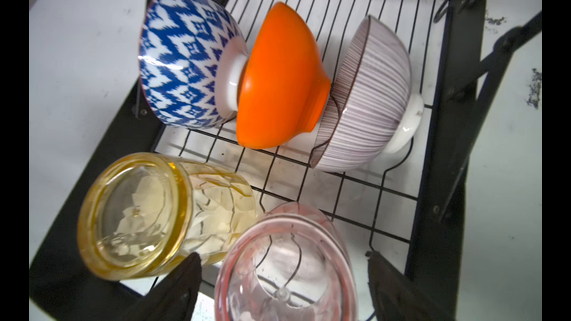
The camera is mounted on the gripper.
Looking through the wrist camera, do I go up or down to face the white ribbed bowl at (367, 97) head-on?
up
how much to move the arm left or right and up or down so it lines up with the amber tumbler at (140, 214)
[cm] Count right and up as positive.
[-7.7, +1.8]
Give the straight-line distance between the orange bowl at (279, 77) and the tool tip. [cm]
10.0
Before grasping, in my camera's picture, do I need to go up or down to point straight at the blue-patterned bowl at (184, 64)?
up
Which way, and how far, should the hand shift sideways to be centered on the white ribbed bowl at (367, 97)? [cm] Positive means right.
+4.7
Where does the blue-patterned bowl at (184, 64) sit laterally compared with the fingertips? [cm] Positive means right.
-6.9
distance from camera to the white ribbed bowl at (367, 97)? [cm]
9.9
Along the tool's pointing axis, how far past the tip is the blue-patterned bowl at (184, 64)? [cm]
8.0
